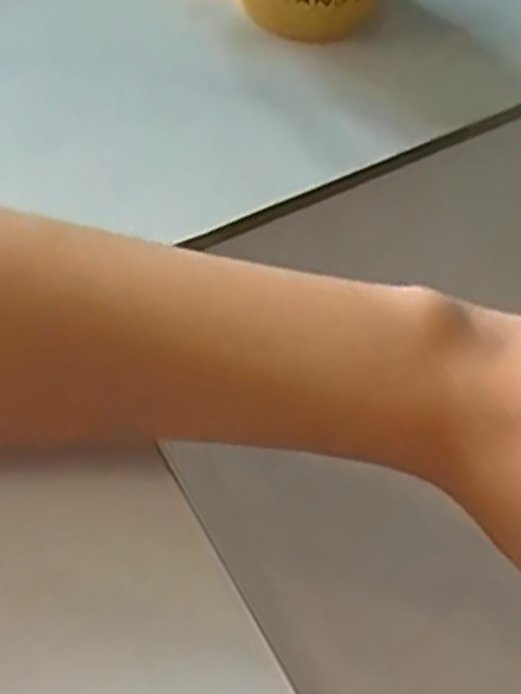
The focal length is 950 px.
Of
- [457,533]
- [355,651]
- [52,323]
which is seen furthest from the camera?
[457,533]

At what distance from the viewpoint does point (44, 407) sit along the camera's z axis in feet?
0.988

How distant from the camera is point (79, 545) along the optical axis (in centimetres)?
31.5

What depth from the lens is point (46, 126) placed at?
0.429m

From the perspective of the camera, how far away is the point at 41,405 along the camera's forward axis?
30.1 centimetres

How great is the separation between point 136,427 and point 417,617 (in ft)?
0.636

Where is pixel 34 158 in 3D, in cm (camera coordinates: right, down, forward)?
(-10.4, -8.6, 43.0)

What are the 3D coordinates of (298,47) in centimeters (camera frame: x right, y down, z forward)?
(1.7, -13.7, 43.0)

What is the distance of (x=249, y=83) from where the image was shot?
0.428m

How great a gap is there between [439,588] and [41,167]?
26.5cm

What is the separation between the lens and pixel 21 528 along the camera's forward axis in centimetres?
31.1

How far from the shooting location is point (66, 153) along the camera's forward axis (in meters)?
0.430

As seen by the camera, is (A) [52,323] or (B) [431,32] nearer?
(A) [52,323]

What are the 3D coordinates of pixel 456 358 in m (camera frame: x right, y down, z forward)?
(0.058, 0.003, 0.289)

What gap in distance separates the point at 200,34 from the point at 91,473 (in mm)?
215

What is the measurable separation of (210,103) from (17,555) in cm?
21.8

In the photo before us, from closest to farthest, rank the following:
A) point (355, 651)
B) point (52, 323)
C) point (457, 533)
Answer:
point (52, 323) < point (355, 651) < point (457, 533)

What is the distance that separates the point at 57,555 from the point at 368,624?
0.165m

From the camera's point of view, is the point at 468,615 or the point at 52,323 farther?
the point at 468,615

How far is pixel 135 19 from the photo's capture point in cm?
42.3

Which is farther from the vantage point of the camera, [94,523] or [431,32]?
[431,32]

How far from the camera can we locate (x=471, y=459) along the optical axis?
29.2cm

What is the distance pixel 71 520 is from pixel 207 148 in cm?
18.9
